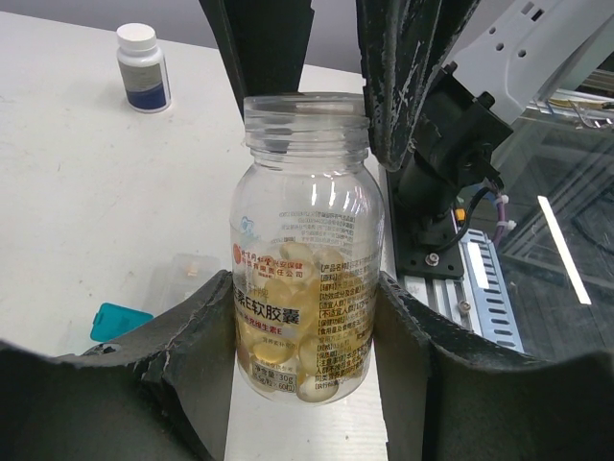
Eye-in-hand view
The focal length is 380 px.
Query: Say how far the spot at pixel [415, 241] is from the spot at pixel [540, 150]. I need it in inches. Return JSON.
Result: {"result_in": 11.9}
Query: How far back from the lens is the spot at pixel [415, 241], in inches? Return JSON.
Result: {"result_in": 15.4}
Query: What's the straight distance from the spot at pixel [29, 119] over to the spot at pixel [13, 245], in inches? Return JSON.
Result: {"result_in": 7.0}
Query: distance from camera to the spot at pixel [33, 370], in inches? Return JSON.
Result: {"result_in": 1.6}
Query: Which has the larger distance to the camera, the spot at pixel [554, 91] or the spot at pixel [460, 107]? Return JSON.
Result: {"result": "spot at pixel [554, 91]"}
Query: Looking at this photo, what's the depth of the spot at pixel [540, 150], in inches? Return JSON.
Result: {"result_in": 21.3}
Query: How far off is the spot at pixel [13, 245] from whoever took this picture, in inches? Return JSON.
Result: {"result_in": 12.9}
